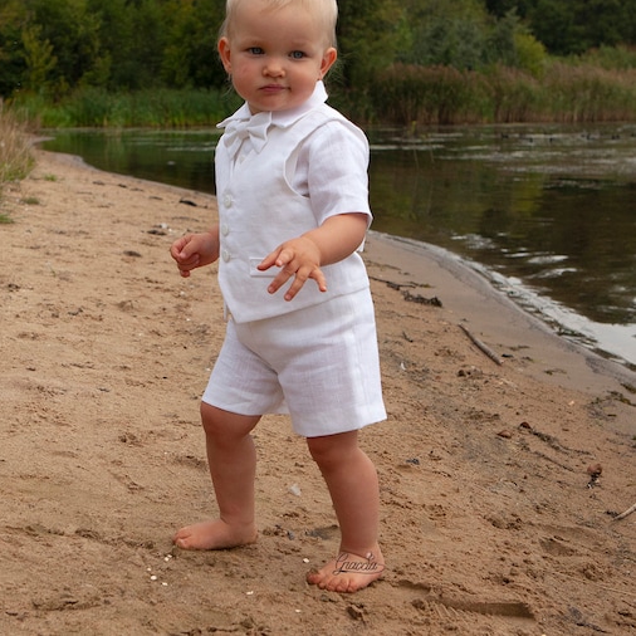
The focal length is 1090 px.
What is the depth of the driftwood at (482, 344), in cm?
602.9
